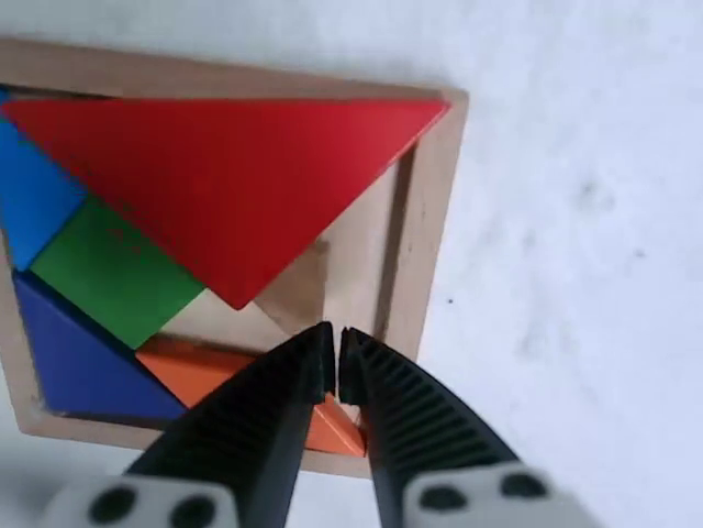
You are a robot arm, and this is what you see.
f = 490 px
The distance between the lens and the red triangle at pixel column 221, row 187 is 11 centimetres.
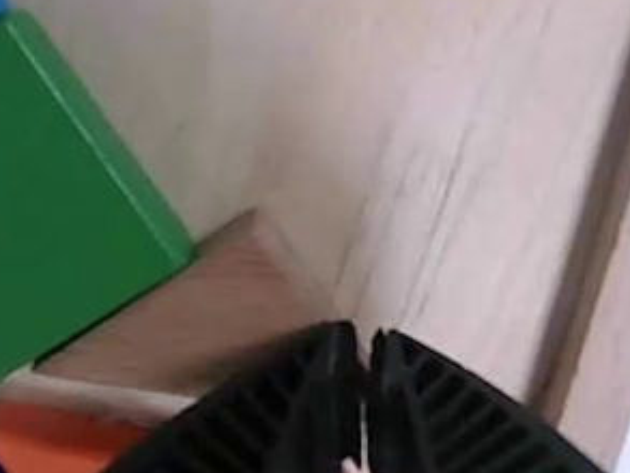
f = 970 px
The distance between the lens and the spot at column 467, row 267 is 12 centimetres.
